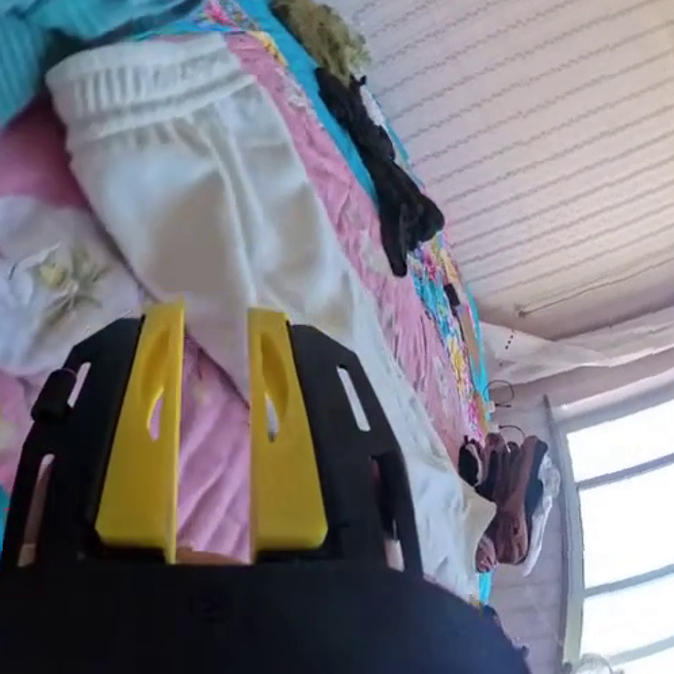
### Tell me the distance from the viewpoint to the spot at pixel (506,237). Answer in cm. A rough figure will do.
~218 cm

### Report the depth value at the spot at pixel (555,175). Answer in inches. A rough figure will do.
~74 in

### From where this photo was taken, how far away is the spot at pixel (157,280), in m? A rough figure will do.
~0.27 m

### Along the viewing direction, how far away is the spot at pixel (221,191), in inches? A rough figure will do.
~11 in

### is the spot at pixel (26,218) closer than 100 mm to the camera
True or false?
False

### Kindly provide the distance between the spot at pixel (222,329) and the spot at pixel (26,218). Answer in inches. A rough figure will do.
~7 in

